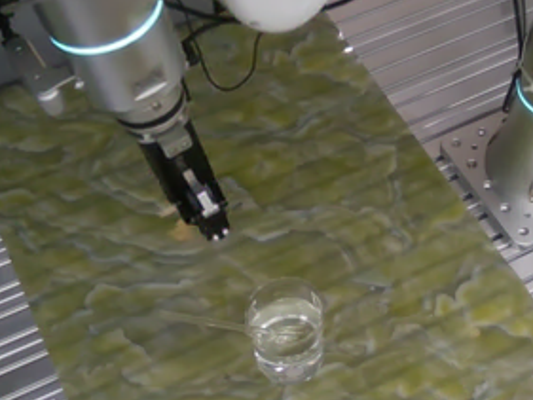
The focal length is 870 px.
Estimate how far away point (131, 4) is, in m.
0.697
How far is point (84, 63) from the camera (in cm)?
73.7
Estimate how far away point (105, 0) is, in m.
0.680
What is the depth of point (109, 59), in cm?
72.5
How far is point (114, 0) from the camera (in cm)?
68.4
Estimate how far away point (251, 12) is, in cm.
64.0
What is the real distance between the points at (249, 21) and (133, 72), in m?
0.144
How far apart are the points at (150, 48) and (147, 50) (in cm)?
0.4
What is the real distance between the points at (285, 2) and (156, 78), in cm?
16.9
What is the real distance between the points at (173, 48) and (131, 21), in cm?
6.3
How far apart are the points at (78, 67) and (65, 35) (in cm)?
3.9
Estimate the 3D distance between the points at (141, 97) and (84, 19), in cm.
9.3
